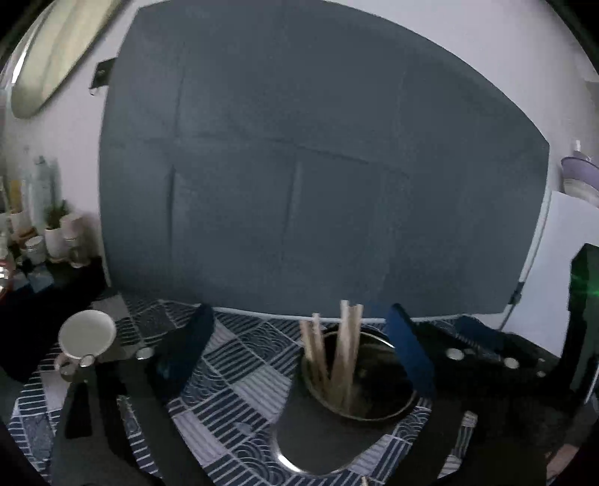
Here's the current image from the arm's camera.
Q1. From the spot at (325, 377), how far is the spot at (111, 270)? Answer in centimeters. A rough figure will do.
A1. 48 centimeters or so.

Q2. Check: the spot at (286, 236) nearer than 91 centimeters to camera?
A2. Yes

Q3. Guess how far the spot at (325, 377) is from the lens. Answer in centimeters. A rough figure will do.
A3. 18 centimeters from the camera.

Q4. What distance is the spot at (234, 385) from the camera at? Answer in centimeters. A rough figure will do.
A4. About 28 centimeters.

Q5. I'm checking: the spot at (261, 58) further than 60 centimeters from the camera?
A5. No

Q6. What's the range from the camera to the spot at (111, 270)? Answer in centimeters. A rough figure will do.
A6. It's roughly 38 centimeters from the lens.

